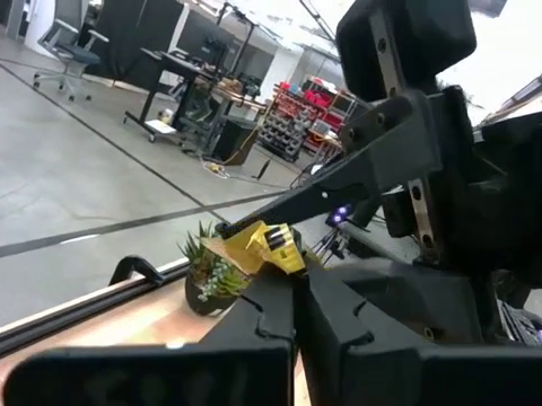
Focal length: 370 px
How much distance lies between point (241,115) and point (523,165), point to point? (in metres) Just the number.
5.30

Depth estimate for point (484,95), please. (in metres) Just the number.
4.27

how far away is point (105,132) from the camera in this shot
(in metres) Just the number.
3.88

